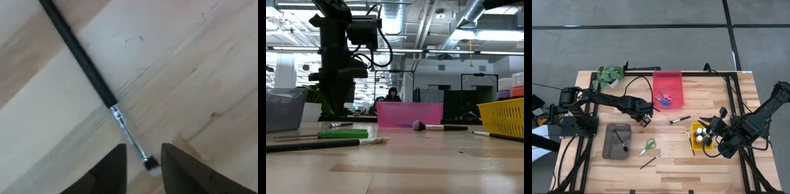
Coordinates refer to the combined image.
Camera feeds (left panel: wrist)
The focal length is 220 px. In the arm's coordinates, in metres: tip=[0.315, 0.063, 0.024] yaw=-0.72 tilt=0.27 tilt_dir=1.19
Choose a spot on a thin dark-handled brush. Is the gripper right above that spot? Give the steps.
Thin dark-handled brush: at (86, 65)
Going straight down, the gripper lands at: (147, 139)
Offset right in the image ≈ -0.039 m
Offset up in the image ≈ 0.047 m
Image right, in the arm's axes = (cos(yaw), sin(yaw)) = (cos(-0.72), sin(-0.72)) = (0.752, -0.659)
Image up, in the arm's axes = (-sin(yaw), cos(yaw)) = (0.659, 0.752)
Move = offset right * image right + offset up * image up = -0.039 * (0.752, -0.659) + 0.047 * (0.659, 0.752) = (0.002, 0.061) m
New position = tip + move = (0.315, 0.063) + (0.002, 0.061) = (0.317, 0.124) m
Length of the move = sqrt(0.002^2 + 0.061^2) = 0.061 m
Lined up (within 0.02 m)? 0.061 >= 0.02, so no
